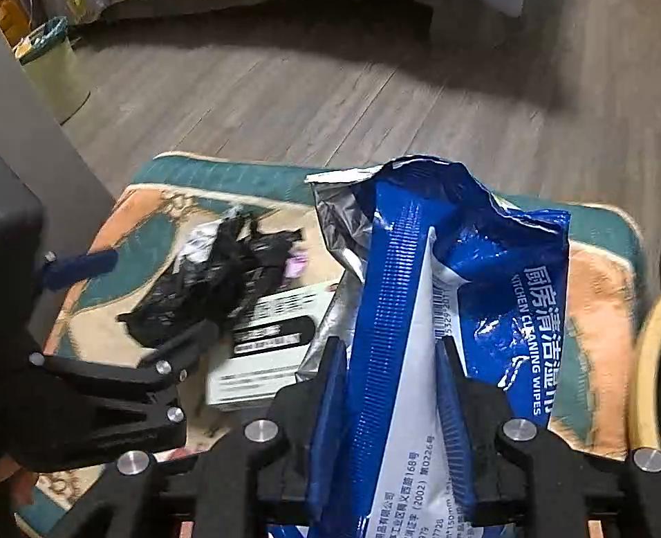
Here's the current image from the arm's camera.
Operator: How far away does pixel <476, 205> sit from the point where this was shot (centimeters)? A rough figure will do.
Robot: 13 cm
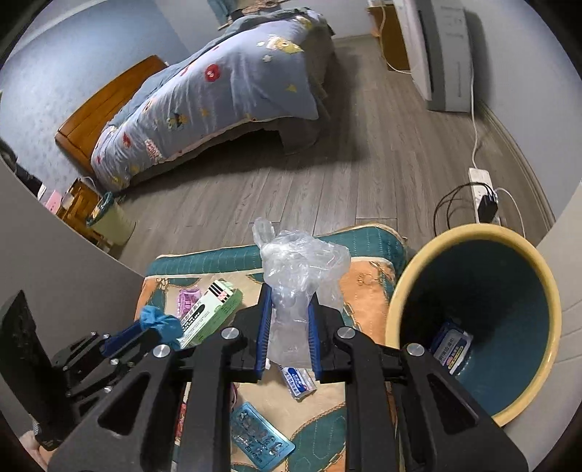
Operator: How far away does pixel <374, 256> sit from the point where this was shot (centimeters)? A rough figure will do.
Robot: 28 cm
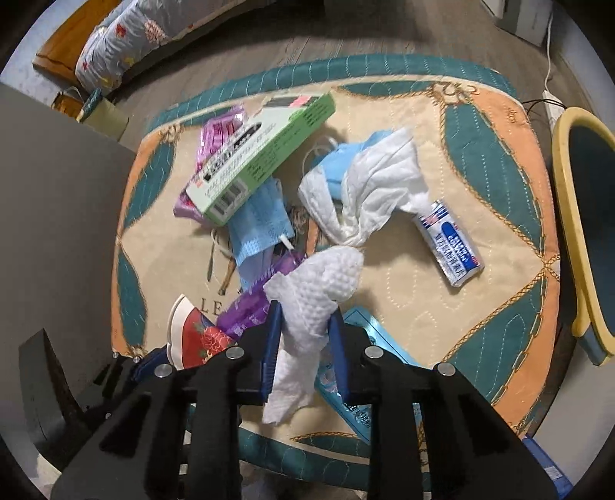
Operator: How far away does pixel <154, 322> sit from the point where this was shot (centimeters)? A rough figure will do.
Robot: 22 cm
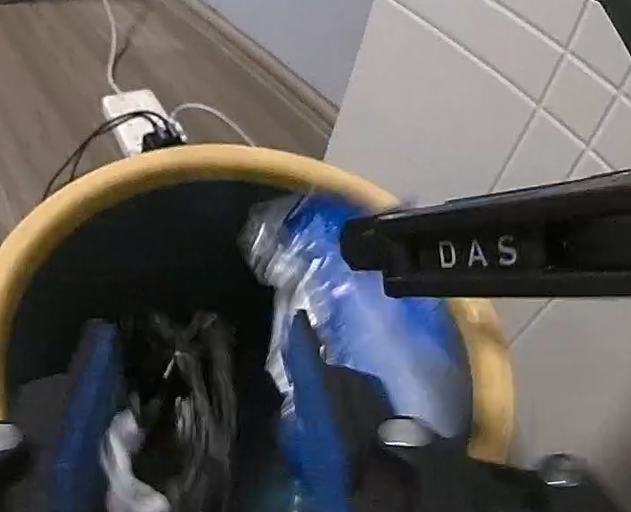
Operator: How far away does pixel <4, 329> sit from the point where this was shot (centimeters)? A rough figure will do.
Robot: 21 cm
